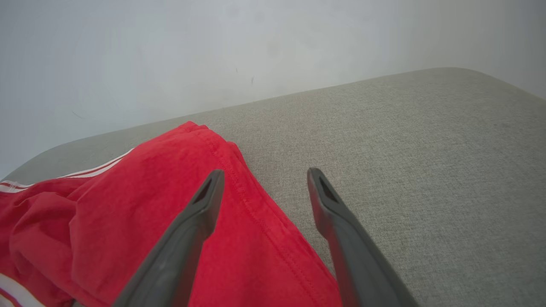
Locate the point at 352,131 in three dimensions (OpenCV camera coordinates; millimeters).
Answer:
(94, -25, 249)

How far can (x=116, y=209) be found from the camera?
0.515 feet

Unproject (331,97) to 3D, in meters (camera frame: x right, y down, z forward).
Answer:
(0.096, -0.090, 0.342)

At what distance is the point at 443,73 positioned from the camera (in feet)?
1.161

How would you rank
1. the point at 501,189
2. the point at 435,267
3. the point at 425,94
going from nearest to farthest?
the point at 435,267 → the point at 501,189 → the point at 425,94

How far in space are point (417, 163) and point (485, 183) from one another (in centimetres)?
5.1

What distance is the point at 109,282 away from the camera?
0.143m

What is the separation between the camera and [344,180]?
0.642 ft

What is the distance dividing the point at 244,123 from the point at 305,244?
211mm

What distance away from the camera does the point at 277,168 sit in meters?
0.225

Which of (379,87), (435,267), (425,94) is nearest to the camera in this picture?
(435,267)

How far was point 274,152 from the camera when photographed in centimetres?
24.6

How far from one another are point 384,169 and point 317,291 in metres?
0.124

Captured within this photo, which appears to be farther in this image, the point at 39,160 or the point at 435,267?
the point at 39,160

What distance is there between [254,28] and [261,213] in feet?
1.441

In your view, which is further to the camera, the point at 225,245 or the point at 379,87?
the point at 379,87

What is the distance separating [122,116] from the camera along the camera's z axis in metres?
0.603

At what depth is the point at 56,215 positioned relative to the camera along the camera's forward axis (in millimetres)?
191

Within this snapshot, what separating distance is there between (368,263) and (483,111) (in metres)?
0.295

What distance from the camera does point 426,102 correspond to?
275mm

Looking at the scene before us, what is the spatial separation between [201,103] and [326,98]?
1.211ft

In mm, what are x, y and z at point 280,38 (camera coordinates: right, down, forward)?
(16, -263, 477)

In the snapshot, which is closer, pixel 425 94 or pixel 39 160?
pixel 425 94
